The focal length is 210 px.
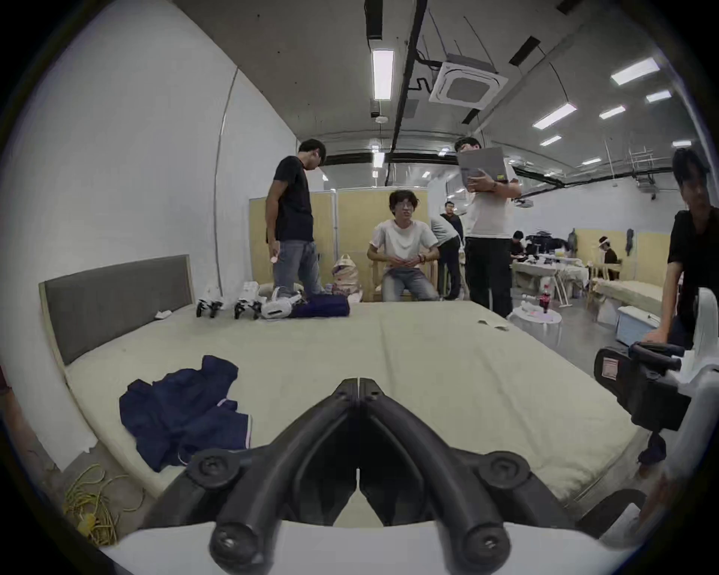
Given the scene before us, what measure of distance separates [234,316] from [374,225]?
1648 mm

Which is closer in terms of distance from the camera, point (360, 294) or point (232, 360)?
point (232, 360)

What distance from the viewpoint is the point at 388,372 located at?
21.38 inches

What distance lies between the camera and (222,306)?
3.880ft

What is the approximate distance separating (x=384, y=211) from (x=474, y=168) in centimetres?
112.5

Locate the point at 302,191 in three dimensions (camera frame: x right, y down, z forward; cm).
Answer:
(-37.2, -63.7, 126.8)

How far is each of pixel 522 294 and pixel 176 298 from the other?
4.501 m

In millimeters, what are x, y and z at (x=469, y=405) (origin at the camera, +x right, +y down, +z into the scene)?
(242, 258, 381)

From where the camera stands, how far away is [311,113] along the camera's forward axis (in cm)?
501.7

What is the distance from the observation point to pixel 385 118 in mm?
3356

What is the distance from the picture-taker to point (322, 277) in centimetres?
227.6

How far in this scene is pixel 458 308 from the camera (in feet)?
3.521

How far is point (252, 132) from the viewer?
2.012 meters

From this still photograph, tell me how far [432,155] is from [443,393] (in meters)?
7.507

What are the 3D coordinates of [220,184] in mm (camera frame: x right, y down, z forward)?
(-1358, -1015, 1633)

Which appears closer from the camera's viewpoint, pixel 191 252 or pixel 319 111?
pixel 191 252

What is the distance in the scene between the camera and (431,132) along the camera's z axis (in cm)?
582.2

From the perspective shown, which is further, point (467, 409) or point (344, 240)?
point (344, 240)

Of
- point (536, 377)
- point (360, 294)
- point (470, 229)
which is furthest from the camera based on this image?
point (360, 294)

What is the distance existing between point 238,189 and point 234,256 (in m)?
0.764

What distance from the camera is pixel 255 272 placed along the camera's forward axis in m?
2.271

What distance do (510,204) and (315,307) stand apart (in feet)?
4.710

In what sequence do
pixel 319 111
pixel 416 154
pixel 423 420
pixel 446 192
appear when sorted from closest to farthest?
1. pixel 423 420
2. pixel 319 111
3. pixel 416 154
4. pixel 446 192
